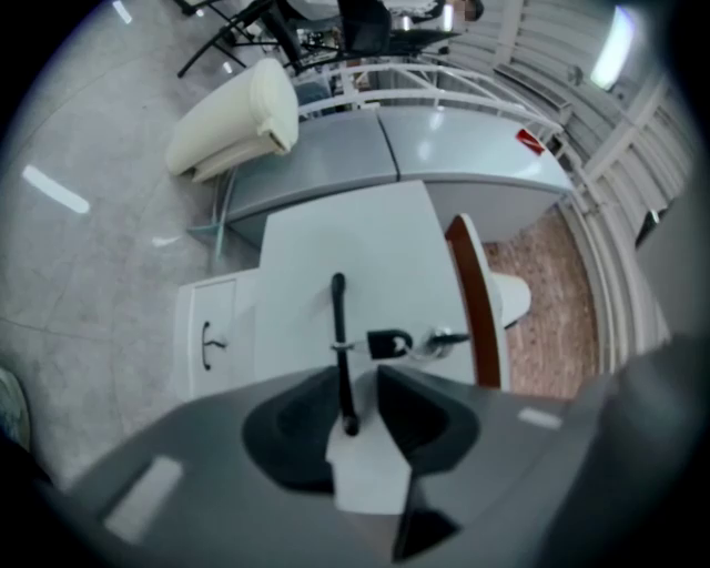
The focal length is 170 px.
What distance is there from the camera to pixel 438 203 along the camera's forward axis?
539mm

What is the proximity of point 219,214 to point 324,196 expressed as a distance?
0.37 meters

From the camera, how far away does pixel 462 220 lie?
0.23 m

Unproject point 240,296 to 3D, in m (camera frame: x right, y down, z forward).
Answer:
(-0.246, 0.026, 0.308)

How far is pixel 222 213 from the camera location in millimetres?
451

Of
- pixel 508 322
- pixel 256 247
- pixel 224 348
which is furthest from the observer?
pixel 256 247

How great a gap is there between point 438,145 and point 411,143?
9.3cm

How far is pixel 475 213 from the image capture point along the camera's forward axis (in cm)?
58.9

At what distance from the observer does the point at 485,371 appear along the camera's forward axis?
0.19 metres

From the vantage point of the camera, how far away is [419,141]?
0.44 metres

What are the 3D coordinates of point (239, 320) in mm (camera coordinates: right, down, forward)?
(-241, 73, 295)

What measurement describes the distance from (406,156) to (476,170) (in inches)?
8.62

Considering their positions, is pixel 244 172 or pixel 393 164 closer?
pixel 393 164

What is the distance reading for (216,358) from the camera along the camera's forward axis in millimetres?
284

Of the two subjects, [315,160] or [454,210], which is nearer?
[315,160]

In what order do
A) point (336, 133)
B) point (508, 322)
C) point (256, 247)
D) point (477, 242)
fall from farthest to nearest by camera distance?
point (256, 247)
point (336, 133)
point (508, 322)
point (477, 242)

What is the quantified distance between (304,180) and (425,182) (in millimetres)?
366

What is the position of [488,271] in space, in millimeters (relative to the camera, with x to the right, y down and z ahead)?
(181, -18, 197)

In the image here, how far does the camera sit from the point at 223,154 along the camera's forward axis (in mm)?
332

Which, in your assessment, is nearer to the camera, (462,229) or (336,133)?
(462,229)

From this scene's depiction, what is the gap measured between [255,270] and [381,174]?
15.80 inches

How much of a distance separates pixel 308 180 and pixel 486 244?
42.63 inches

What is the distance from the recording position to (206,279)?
0.46m
